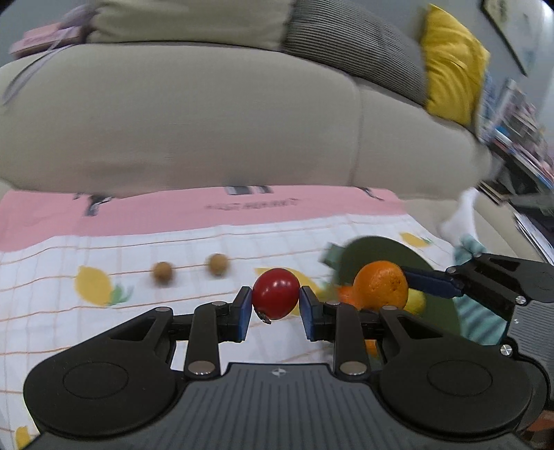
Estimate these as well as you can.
Q: What distance separates the yellow cushion at x=450, y=62 from the camera?
(a) 0.573 metres (b) 0.278 metres
A: (a)
Q: I want to know how far the dark green plate at x=384, y=251 is from the camera.
(a) 0.562 metres (b) 0.205 metres (c) 0.932 metres (d) 0.339 metres
A: (d)
Q: Tell me if the red tomato at x=276, y=293 is nearer to the camera than 0.33 metres.
(a) Yes (b) No
A: (a)
Q: Let me know the depth of the yellow fruit at x=414, y=301.
(a) 0.202 metres (b) 0.292 metres
A: (b)
